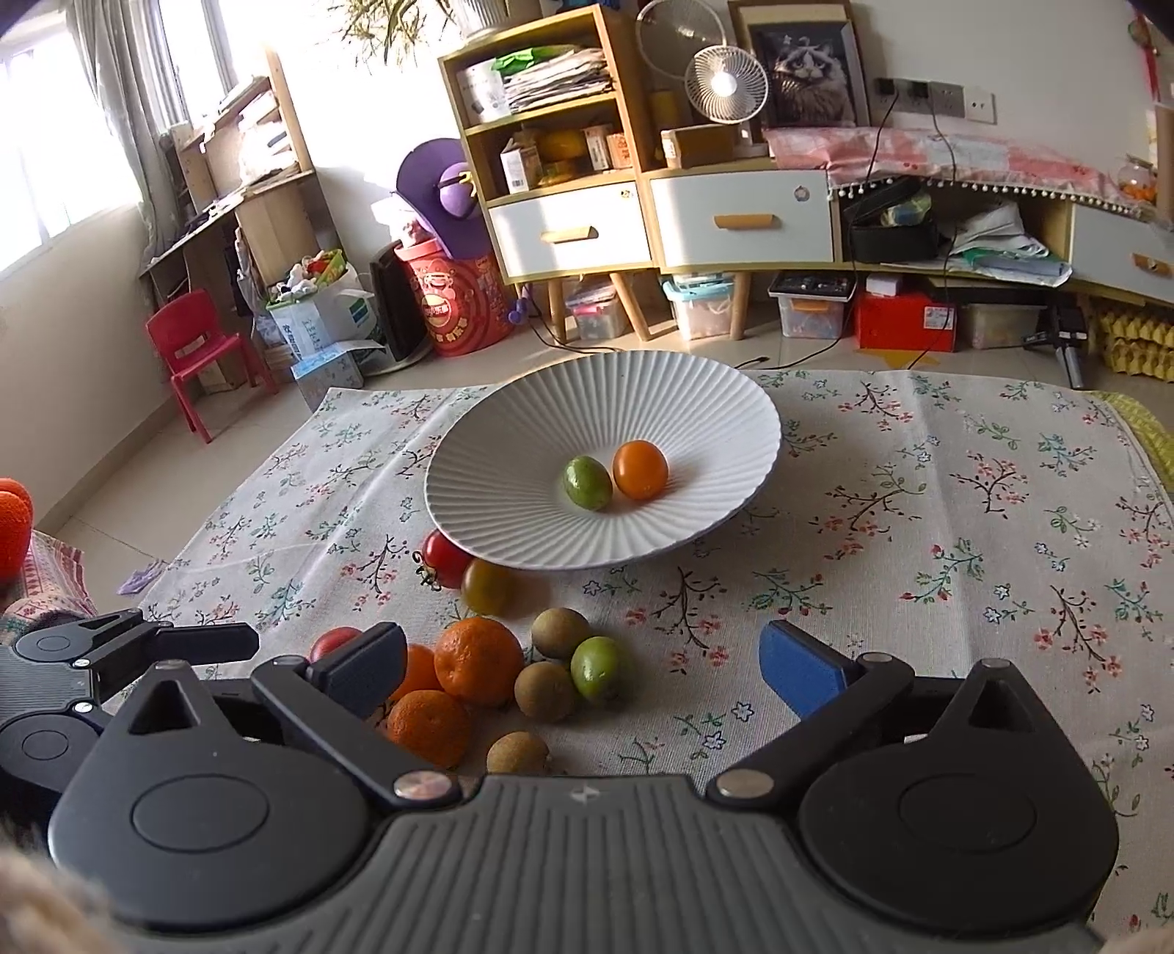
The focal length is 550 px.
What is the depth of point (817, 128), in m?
0.851
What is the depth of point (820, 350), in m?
1.041
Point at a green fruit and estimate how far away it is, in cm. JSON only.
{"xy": [585, 478], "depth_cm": 30.3}
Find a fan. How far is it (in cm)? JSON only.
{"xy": [723, 78], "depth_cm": 84.1}
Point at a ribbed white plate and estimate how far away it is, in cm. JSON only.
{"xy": [495, 494], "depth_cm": 31.9}
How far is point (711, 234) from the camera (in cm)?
98.2
